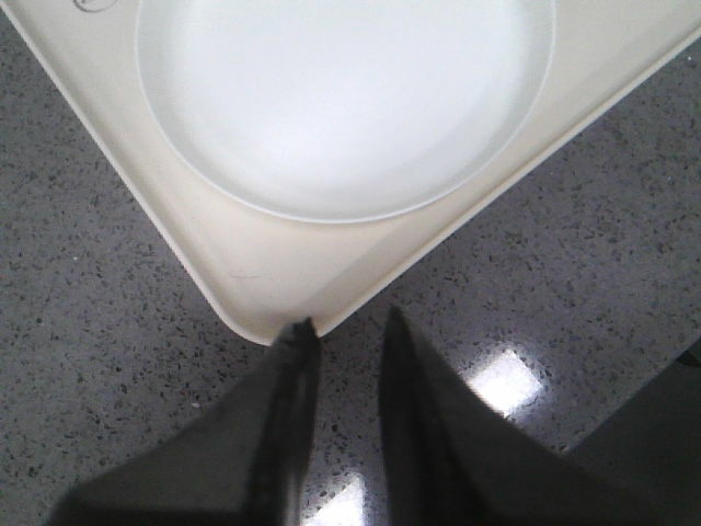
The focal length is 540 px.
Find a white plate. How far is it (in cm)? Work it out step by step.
Location: (322, 110)
Edges: (152, 111), (528, 111)
Size in pixels = 528 - 152 = 376 px
Physical size ≈ 16.8 cm
Distance from the camera = focal length * physical size / size in pixels = 540 * 16.8 / 376 = 24.1 cm
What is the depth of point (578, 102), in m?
0.24
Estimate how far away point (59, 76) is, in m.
0.27
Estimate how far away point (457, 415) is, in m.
0.08
